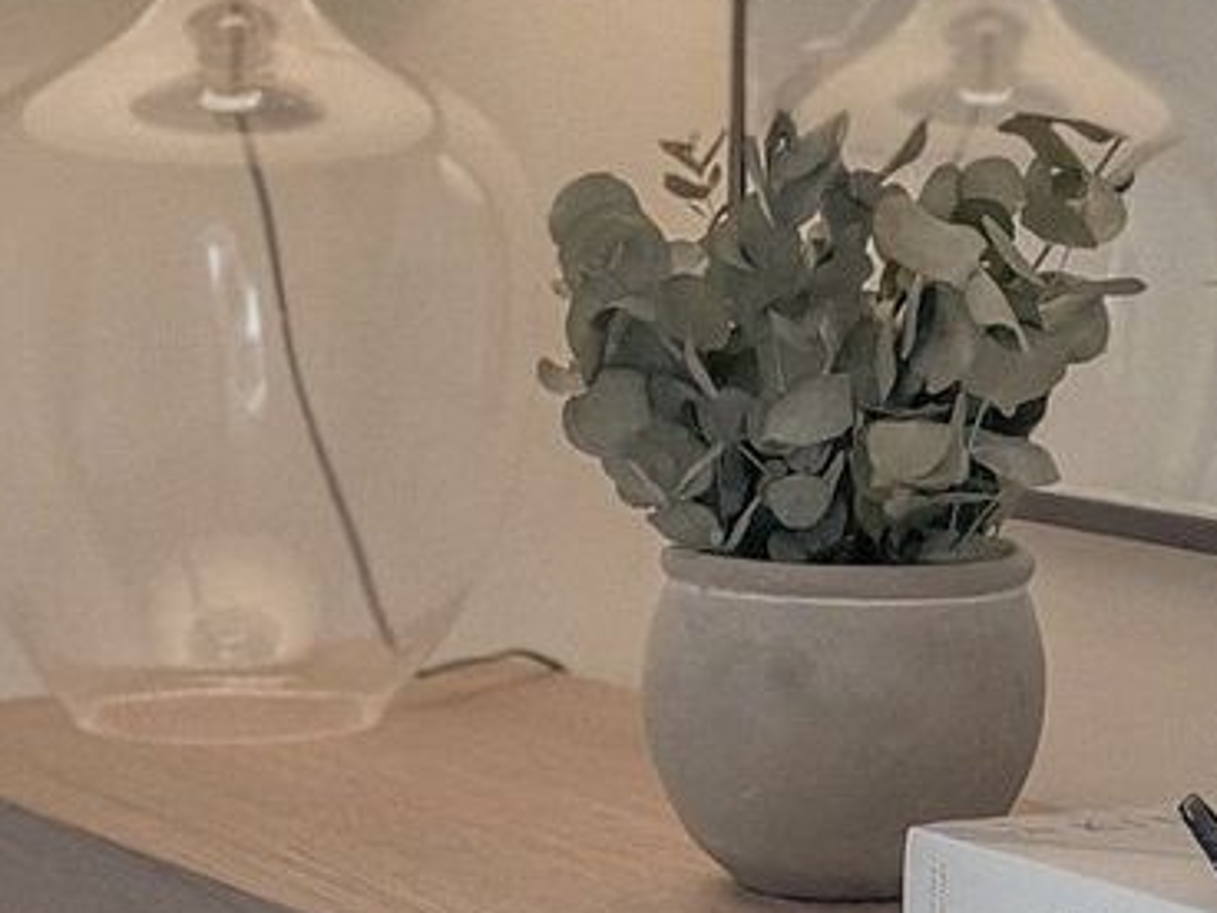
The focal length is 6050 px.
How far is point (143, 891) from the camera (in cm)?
229.7
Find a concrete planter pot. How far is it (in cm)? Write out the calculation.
Position in the image: (841, 709)
Opposite edges: (649, 745), (1046, 666)
Apparent size = √((1046 - 649)² + (745 - 666)²) = 405 px
Actual size ≈ 14.5 cm
Distance = focal length × actual size / apparent size = 6050 × 14.5 / 405 = 216.6 cm
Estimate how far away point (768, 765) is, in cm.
216.0
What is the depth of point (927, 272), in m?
2.13
